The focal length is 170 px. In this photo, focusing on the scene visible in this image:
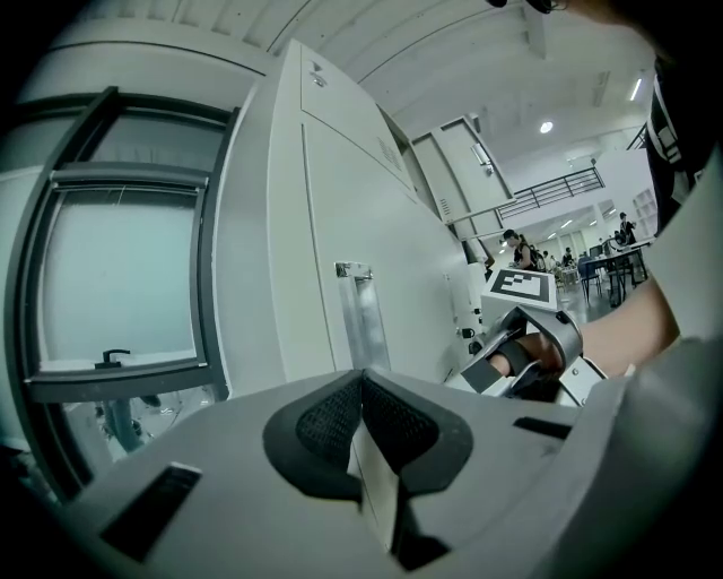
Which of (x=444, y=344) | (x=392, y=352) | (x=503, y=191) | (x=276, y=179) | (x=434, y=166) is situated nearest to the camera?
(x=276, y=179)

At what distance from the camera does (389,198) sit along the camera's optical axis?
224 mm

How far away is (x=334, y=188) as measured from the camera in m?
0.140

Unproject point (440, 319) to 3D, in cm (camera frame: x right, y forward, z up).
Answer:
(12.9, 26.5, -5.3)

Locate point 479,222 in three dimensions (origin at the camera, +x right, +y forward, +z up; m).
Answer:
(0.601, 0.742, 0.333)

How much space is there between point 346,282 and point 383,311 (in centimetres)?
4.9

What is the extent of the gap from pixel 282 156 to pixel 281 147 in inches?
0.42

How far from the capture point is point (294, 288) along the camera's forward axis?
9.2 cm

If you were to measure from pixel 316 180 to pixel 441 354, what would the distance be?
0.896ft

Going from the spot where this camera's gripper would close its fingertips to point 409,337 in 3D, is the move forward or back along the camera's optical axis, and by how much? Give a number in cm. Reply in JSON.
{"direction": "forward", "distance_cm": 6.7}

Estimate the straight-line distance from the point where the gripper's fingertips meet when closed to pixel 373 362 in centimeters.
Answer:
1.6

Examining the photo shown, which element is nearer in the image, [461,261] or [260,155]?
[260,155]

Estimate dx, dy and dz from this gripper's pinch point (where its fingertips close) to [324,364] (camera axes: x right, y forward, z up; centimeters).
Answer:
(-3.0, -1.5, 0.8)

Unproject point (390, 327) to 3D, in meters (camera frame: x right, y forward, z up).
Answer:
(0.026, 0.154, -0.037)

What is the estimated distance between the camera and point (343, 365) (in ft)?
0.345

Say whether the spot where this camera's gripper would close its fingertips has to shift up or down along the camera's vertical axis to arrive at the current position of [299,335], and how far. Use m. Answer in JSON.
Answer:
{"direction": "up", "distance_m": 0.027}

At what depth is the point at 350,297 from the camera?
0.124 m

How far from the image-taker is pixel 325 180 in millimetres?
134

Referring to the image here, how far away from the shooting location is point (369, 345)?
12.7 cm

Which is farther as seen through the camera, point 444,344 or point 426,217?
point 426,217

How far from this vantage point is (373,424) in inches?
3.59

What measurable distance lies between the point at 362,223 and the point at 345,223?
0.082 feet

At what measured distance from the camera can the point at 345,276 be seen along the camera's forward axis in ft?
0.408

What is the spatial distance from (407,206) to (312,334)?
269 mm

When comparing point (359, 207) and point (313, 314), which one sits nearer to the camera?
point (313, 314)

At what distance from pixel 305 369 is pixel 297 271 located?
0.181 feet

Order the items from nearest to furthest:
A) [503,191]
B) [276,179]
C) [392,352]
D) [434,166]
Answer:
1. [276,179]
2. [392,352]
3. [503,191]
4. [434,166]
